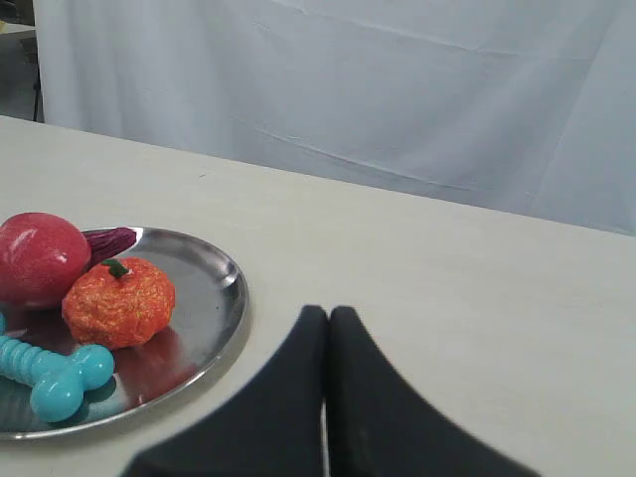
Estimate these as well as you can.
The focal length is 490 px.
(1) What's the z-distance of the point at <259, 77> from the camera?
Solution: It's roughly 106.7 cm from the lens.
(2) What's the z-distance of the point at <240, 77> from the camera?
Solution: It's roughly 107.7 cm from the lens.
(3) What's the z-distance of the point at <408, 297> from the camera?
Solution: It's roughly 47.8 cm from the lens.
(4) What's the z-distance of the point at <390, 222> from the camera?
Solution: It's roughly 61.7 cm from the lens.
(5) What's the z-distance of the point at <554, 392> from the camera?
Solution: It's roughly 38.3 cm from the lens.
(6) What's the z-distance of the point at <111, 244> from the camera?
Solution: It's roughly 47.6 cm from the lens.
